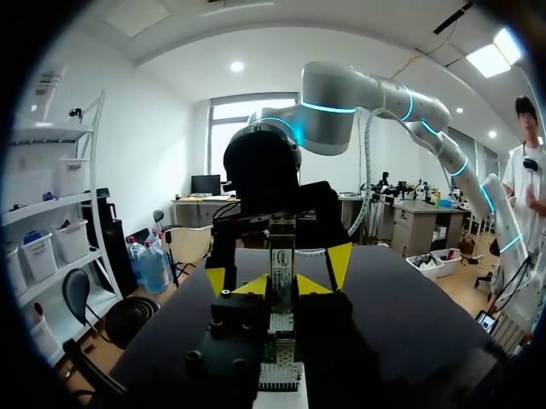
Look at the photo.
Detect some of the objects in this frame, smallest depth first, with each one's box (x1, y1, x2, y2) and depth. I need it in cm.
- beige chair: [161, 226, 212, 286]; 125.1 cm
- grey desk: [391, 200, 467, 256]; 149.6 cm
- black chair: [154, 210, 183, 233]; 197.3 cm
- grey desk: [171, 195, 363, 229]; 284.7 cm
- black computer monitor: [191, 175, 221, 196]; 296.2 cm

